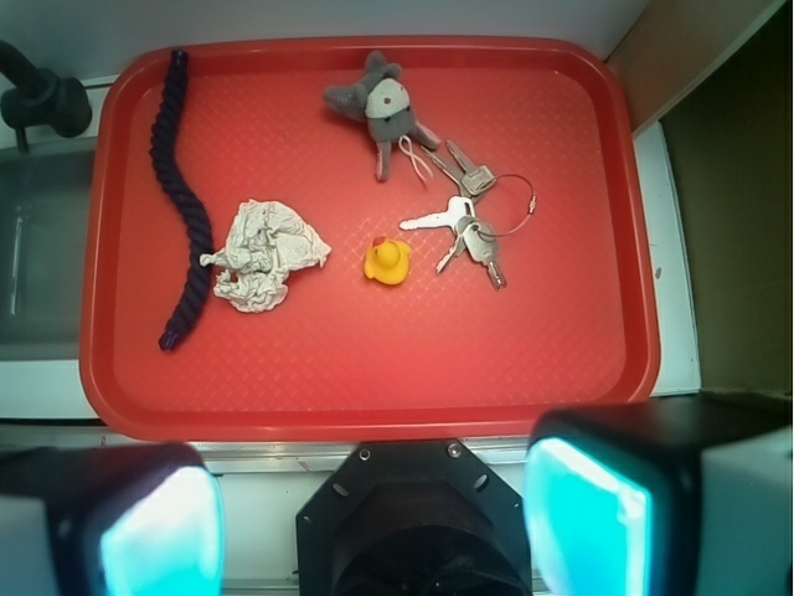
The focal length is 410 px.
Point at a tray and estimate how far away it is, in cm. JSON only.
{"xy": [372, 399], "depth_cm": 28.0}
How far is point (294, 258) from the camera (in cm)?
26.9
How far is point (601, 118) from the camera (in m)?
0.30
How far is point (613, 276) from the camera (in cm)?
29.2
